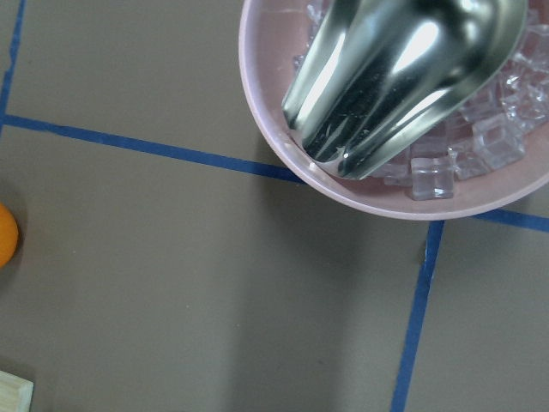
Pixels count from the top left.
Q1. Assess if point (145,203) is at a larger distance from the camera than point (521,156). Answer yes or no.
A1. yes

Q2. Assess if point (434,27) is at a larger distance from the camera than point (364,221). Answer yes or no.
A2. no

Q3. Assess if point (144,239) is at a larger distance from the camera than point (521,141). Answer yes or no.
A3. yes

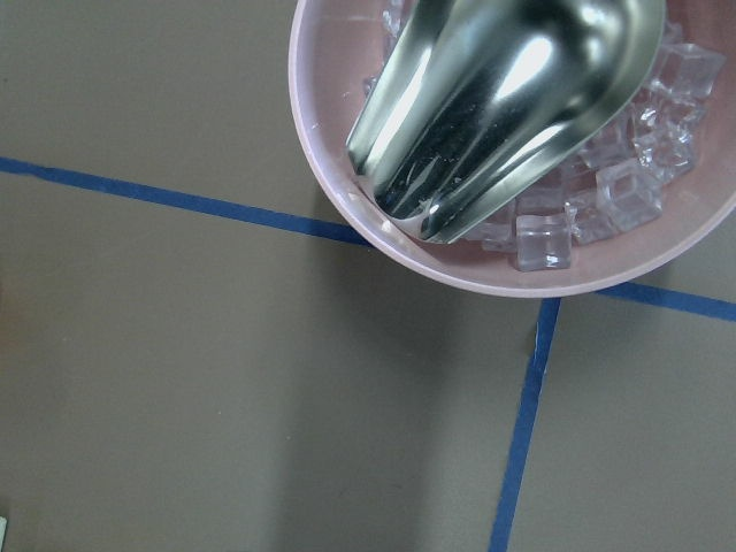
Q4. Assess if point (666,207) is at a larger distance from the camera than point (523,512). Answer yes or no.
A4. no

Q5. Assess if point (427,413) is at a larger distance from the camera than point (527,28). Answer yes or no.
A5. yes

Q6. Assess if point (668,296) is at a larger distance from the camera than point (120,340). Answer yes or no.
A6. no

